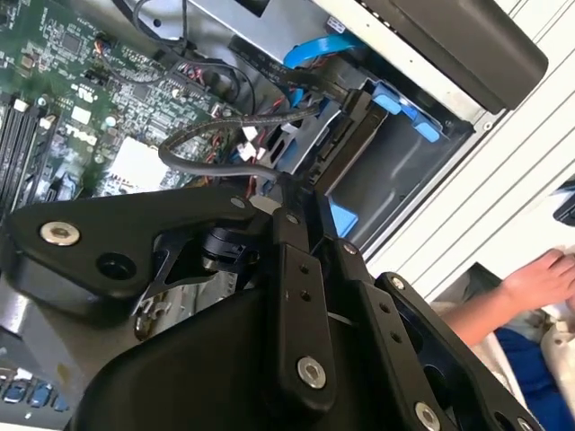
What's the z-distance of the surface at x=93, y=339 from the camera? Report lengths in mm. It's 65 millimeters away.
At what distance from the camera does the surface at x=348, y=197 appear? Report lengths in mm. Approximately 283 millimeters.
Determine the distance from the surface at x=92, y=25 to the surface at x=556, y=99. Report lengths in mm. approx 445 millimeters
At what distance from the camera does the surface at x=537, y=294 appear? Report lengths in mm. About 631 millimeters.
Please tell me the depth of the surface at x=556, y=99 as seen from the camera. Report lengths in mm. 369 millimeters from the camera.
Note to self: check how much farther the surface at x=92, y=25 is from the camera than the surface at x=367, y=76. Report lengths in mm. That's about 84 millimeters.
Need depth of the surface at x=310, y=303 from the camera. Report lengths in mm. 82 millimeters.
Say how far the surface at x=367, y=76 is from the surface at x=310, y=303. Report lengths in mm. Best guess: 146 millimeters.
